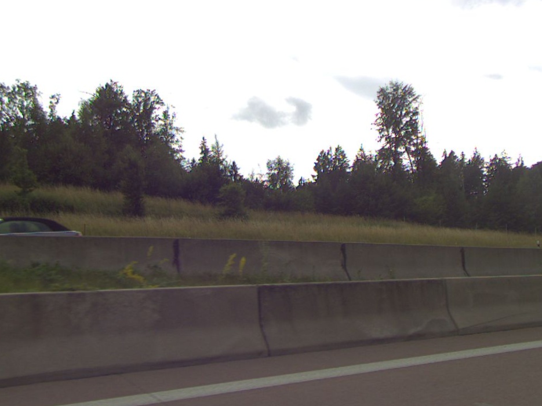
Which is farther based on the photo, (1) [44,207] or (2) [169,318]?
(1) [44,207]

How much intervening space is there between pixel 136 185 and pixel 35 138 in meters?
18.9

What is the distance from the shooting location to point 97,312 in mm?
5758

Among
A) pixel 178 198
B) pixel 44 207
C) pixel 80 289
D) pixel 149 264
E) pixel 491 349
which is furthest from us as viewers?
pixel 178 198

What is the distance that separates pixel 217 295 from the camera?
21.9 ft

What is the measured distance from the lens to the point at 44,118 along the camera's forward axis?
5277 cm

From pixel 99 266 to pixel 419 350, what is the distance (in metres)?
4.37

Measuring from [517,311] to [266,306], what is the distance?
5.09 m

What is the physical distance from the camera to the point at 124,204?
38.4 m

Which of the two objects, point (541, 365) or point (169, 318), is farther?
point (541, 365)

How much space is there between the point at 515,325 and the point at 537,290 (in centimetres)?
144

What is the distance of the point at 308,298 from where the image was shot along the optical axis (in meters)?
7.50

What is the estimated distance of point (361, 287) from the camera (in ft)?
26.6

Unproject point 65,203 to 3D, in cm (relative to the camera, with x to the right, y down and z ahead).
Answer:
(-1460, -4, 3928)

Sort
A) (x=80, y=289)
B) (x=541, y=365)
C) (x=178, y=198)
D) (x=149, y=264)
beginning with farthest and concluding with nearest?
(x=178, y=198)
(x=149, y=264)
(x=541, y=365)
(x=80, y=289)

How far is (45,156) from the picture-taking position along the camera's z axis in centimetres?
4892

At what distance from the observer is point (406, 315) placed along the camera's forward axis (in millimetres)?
8468

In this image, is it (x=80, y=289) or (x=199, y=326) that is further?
(x=199, y=326)

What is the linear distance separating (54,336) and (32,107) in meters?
50.2

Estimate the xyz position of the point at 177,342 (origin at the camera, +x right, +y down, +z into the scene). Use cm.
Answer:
(-105, 149, 625)

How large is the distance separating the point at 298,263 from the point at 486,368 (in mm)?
4335

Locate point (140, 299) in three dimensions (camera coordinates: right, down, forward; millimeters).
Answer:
(-1432, 1014, 6107)

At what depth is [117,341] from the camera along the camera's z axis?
5.87 m
